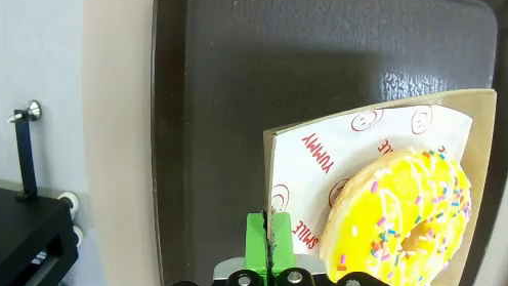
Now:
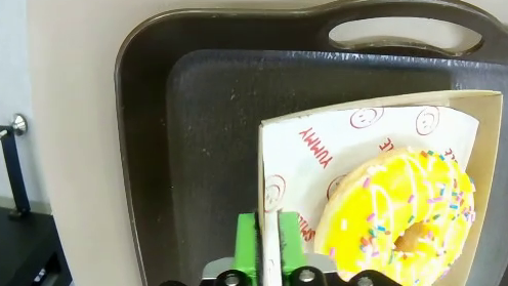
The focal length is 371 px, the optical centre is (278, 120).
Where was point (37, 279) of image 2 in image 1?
[35, 261]
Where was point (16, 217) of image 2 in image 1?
[23, 199]
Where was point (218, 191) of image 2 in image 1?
[220, 77]
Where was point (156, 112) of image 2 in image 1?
[179, 10]
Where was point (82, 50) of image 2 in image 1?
out of view
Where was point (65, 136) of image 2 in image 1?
[104, 35]
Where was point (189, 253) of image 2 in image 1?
[192, 135]
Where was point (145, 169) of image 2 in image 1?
[167, 49]
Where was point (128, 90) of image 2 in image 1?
out of view
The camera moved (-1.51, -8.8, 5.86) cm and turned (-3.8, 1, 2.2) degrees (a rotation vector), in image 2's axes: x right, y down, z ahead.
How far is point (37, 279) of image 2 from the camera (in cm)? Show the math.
In image 1: (35, 261)
Lens distortion: too large to triangulate
Estimated depth ≈ 98.4 cm
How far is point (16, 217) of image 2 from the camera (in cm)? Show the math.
In image 1: (23, 199)
Lens distortion: too large to triangulate
Estimated depth ≈ 103.7 cm
